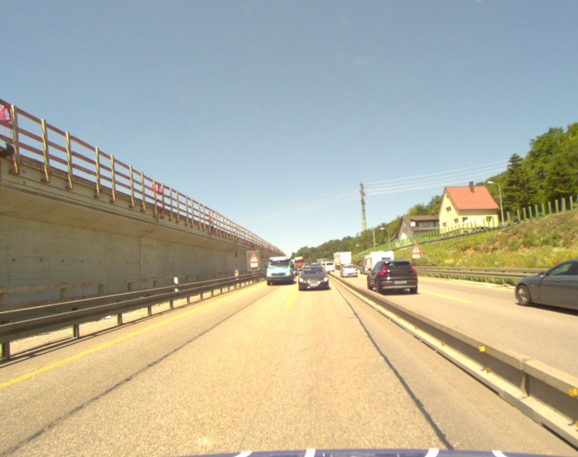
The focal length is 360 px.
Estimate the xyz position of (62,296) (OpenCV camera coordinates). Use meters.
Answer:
(-8.30, 2.57, 13.75)

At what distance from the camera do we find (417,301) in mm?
13967

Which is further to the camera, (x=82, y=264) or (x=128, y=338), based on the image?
(x=82, y=264)

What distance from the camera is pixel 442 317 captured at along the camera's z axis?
9.89 metres

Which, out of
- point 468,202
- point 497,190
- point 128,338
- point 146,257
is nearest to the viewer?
point 128,338

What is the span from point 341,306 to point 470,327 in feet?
18.4

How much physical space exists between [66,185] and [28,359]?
7427 mm

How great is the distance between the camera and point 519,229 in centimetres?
3129

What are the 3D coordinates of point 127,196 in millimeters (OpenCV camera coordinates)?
(-7268, -1329, 17251)

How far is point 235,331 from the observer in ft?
30.4

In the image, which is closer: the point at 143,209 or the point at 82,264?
the point at 82,264

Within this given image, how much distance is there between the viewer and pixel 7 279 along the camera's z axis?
11.5 m

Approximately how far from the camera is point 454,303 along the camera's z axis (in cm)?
1275

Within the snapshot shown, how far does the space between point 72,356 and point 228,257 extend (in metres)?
32.5

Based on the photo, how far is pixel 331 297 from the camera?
1703 cm

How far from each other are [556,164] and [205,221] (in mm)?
52838

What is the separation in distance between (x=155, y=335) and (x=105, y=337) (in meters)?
1.32

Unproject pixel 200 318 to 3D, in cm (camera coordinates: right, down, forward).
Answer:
(-289, 306, 1204)

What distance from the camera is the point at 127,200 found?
1729 centimetres

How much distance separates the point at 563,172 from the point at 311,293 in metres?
51.3

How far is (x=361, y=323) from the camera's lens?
9398 millimetres

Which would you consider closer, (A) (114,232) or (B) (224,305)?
(B) (224,305)

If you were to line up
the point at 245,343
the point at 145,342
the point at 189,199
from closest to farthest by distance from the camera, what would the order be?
the point at 245,343
the point at 145,342
the point at 189,199
